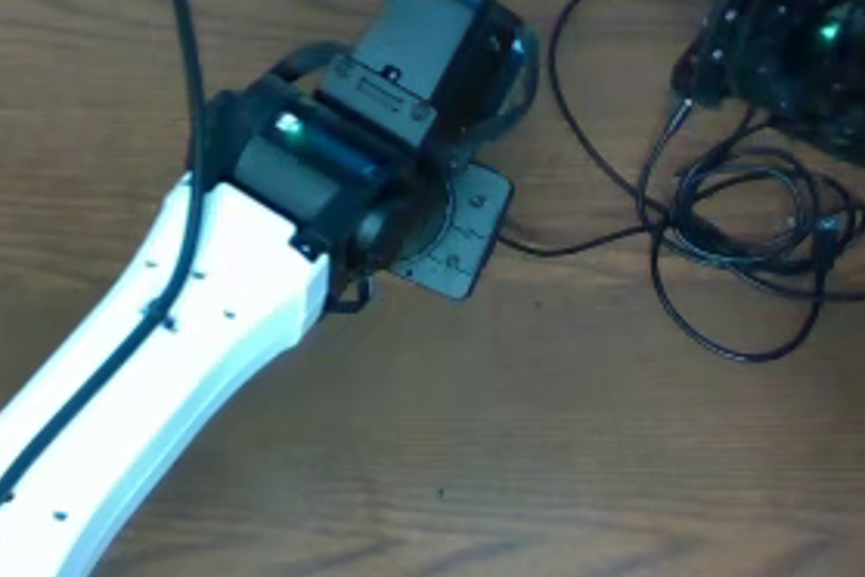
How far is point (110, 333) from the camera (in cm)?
47.9
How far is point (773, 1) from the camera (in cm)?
73.0
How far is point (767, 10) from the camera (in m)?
0.730
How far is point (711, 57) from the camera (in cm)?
74.7
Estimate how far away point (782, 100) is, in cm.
73.3
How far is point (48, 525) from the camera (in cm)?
44.7
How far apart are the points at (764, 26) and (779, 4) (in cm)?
1.4
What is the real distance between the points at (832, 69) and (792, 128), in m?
0.059
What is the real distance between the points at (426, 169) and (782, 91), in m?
0.223
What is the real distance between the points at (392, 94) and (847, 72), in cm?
25.7
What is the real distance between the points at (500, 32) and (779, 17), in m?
0.228
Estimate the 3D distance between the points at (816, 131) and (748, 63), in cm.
5.4
